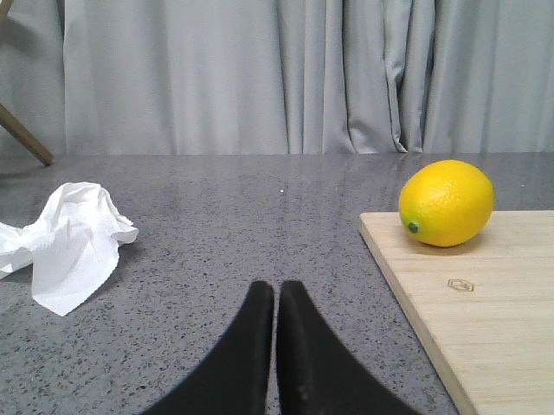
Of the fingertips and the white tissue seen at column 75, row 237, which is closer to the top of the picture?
The white tissue seen at column 75, row 237 is nearer the top of the picture than the fingertips.
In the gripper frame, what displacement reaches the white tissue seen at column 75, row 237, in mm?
You'd move 163 millimetres to the left, 89 millimetres down and 224 millimetres forward.
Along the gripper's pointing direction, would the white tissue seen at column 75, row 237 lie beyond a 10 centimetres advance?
yes
